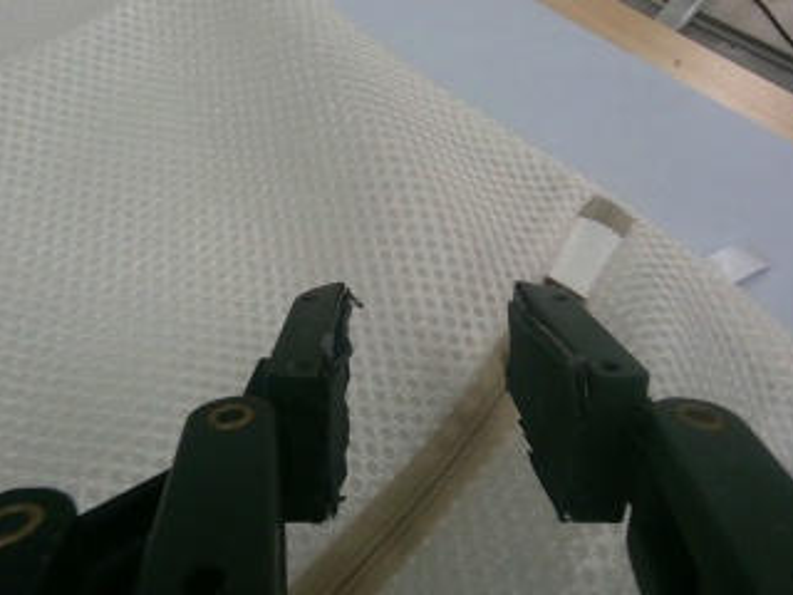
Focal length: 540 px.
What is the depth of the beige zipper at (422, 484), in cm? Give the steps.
Real span ≈ 1.2 cm
Edge pixels: (404, 469), (448, 507)
Apparent span = √((448 − 404)² + (507 − 469)²) = 58 px
Distance = focal length × real span / apparent span = 540 × 1.2 / 58 = 11.2 cm
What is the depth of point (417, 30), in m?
0.200
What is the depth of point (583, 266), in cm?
15.0
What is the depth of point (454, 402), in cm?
12.6
